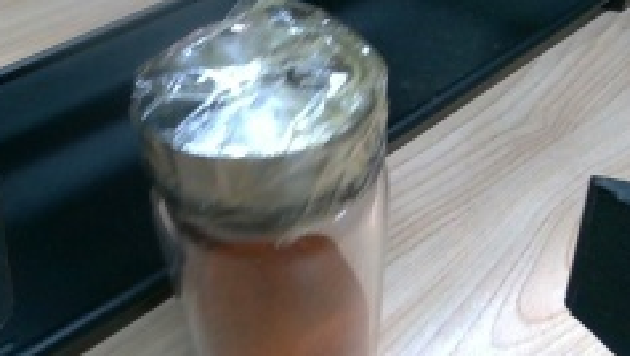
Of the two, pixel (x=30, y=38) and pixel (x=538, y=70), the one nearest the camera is pixel (x=538, y=70).
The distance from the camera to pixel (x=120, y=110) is 35 centimetres.
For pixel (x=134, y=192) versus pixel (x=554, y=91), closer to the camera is pixel (x=134, y=192).
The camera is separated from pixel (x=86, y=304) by 24 centimetres.
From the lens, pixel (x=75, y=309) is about 23 centimetres away.
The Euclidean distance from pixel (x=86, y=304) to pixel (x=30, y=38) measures 31 centimetres.
